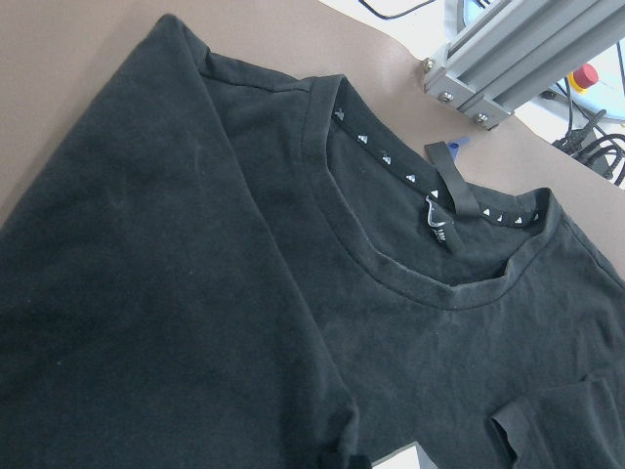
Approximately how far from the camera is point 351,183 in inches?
10.92

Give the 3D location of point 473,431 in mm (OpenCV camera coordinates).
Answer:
(91, 111, 258)

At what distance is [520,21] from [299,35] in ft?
0.437

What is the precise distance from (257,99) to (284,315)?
126 millimetres

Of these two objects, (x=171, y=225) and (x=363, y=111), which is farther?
(x=363, y=111)

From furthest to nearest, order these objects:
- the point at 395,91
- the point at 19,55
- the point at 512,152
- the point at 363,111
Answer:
the point at 512,152, the point at 395,91, the point at 363,111, the point at 19,55

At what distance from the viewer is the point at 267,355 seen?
21.5cm

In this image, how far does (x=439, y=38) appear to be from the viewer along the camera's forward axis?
1.745 ft

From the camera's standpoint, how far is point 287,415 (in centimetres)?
20.8

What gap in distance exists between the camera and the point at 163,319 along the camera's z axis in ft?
0.667

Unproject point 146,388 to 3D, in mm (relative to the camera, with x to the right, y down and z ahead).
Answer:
(-70, 64, 192)

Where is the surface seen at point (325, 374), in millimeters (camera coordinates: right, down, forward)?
(6, 66, 220)

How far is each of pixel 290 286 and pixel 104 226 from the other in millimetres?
92

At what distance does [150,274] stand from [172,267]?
0.010 metres

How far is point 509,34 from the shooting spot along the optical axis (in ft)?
0.882

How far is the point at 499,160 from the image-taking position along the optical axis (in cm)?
34.2

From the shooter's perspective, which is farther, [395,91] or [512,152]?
[512,152]

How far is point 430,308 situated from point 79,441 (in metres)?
0.188

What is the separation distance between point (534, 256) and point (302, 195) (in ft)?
0.596

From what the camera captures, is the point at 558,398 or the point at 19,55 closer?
the point at 19,55

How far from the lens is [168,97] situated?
0.789ft

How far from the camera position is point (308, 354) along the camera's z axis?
21.9 cm

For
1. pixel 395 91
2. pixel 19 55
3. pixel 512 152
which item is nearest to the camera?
pixel 19 55
